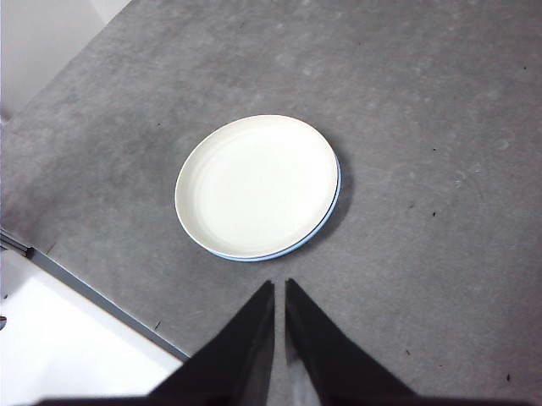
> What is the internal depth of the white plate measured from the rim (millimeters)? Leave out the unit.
22
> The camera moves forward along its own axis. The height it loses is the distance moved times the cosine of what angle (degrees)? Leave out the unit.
35
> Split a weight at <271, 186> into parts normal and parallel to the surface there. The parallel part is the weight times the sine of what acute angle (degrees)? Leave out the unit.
1
